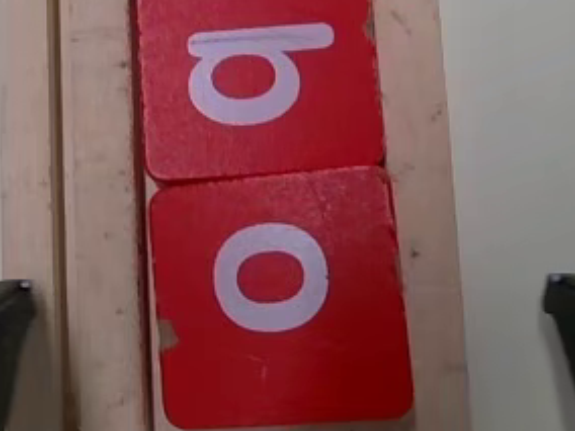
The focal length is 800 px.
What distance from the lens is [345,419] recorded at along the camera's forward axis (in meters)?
0.094

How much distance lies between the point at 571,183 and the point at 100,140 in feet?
0.207

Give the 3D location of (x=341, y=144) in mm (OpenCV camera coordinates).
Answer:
(6, -9, 99)

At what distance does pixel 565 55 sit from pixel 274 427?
2.51 inches

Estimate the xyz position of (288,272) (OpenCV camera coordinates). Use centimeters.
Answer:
(0.0, 0.7, 9.5)

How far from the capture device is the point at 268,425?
93 mm

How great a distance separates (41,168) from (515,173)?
0.208ft

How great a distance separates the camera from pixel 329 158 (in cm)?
9.8

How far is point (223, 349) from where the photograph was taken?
94 mm

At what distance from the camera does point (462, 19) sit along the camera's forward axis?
0.113 metres

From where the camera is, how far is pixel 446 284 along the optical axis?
102 millimetres

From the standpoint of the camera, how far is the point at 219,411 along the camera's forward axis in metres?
0.093

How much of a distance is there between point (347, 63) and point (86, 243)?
0.040m

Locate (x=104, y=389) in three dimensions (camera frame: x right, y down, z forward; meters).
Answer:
(-0.023, 0.022, 0.099)

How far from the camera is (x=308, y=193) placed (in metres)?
0.097

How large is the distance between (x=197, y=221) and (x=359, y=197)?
20 millimetres

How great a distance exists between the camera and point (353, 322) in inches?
3.74

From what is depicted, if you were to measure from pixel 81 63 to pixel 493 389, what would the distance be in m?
0.069
